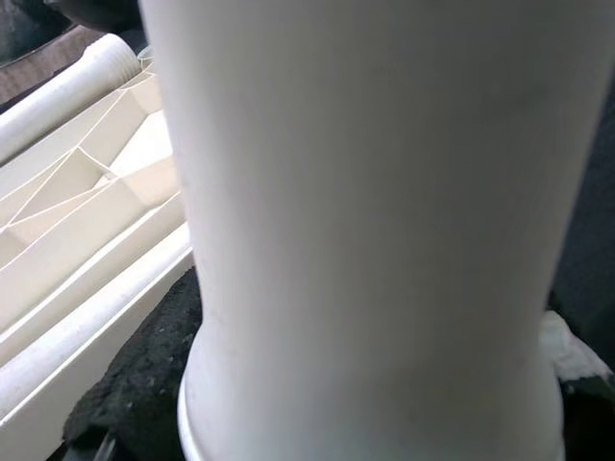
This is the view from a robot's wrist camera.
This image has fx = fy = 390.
I want to know how far the spot at (414, 331) is from the camera. Use centimetres. Tell me briefly. 6.1 cm from the camera.
Determine whether the spot at (336, 421) is positioned at a distance of less than 4.5 cm from the camera. Reply YES or NO. NO.
Which lies at the greater depth: the spot at (178, 286) or the spot at (382, 212)? Tell me briefly. The spot at (178, 286) is deeper.
How far is the spot at (386, 21) from where the picture was taken in centimetres? Tell me briefly. The camera is 4.8 cm from the spot at (386, 21).
The spot at (437, 28) is less than 3 cm from camera, true? Reply YES or NO. NO.
Depth to the spot at (499, 316), please. Use centimetres. Tell me briefly. About 6.5 cm from the camera.
How much is the distance from the spot at (386, 21) to the spot at (178, 286) in centimetres? Tell me briefly. Close to 5.7 cm.
